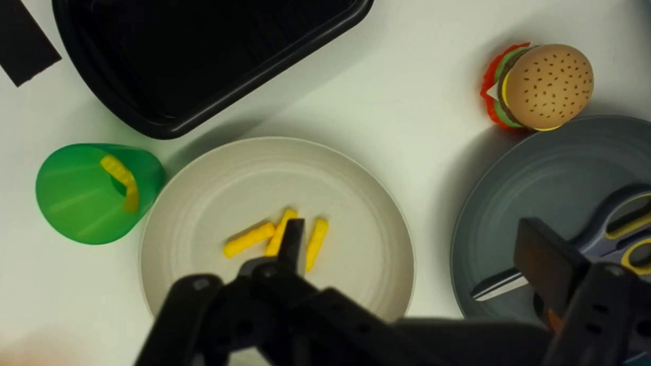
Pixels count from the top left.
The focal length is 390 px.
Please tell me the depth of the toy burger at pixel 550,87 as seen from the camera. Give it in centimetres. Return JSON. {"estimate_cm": 29.4}
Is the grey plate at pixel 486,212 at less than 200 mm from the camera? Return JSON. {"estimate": false}
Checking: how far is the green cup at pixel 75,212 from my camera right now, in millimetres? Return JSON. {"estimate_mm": 320}
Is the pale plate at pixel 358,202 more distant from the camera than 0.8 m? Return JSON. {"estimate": false}
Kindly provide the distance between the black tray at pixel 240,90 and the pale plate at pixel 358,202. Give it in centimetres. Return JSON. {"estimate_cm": 14.7}
